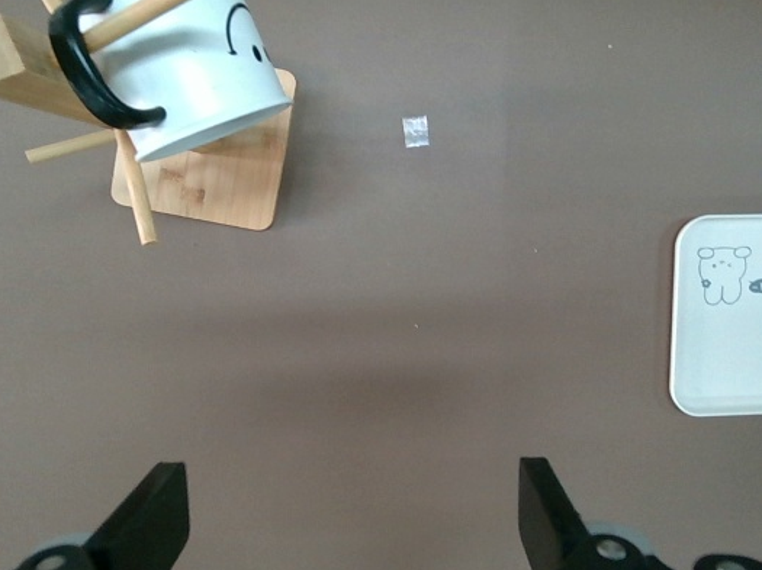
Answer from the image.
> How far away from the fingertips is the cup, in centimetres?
21.3 cm
